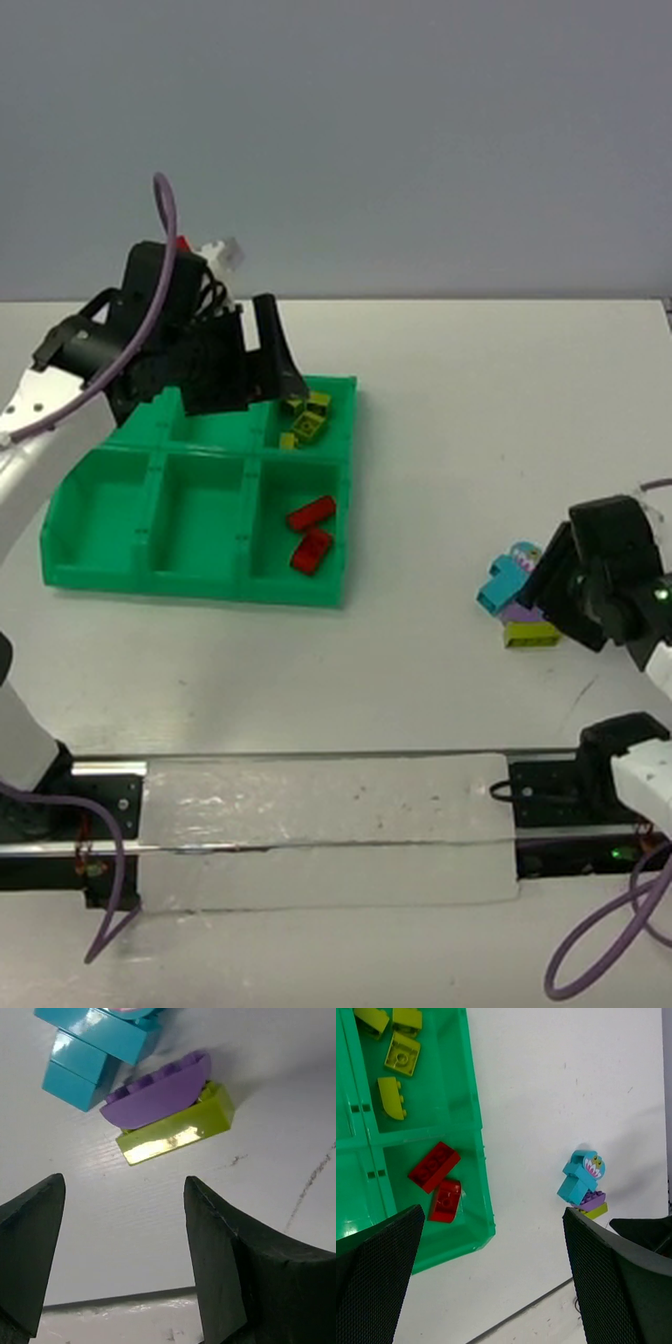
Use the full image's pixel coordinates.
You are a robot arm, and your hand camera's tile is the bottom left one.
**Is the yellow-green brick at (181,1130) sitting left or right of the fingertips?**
Right.

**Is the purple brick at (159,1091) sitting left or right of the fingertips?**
Right.

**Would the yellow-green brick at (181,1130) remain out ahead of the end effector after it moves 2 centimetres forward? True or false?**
True.

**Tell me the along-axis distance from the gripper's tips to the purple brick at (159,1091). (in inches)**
2.1 inches.

